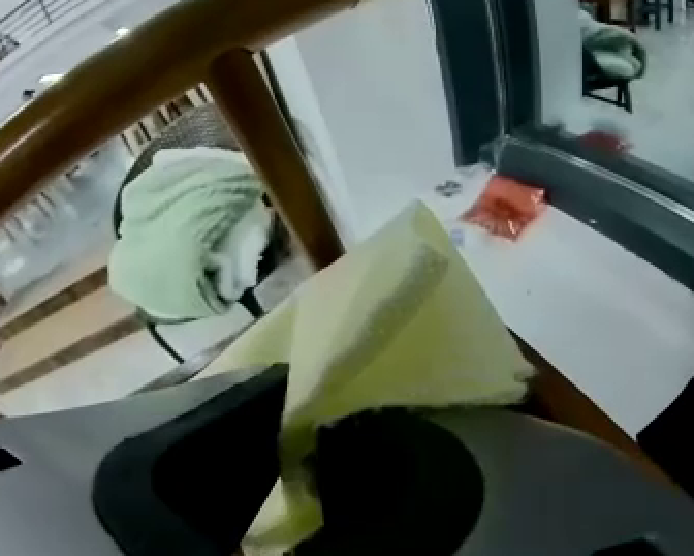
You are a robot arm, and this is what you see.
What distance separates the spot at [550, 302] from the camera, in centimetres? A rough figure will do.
Depth: 41 cm.

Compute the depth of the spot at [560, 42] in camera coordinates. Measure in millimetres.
Close to 536 mm.

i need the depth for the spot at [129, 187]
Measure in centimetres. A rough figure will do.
Estimated at 64 cm.

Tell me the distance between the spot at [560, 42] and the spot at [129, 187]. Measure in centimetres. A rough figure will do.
Around 111 cm, point to point.

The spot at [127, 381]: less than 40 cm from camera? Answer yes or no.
No.

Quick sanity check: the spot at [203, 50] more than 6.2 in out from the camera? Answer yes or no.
No.

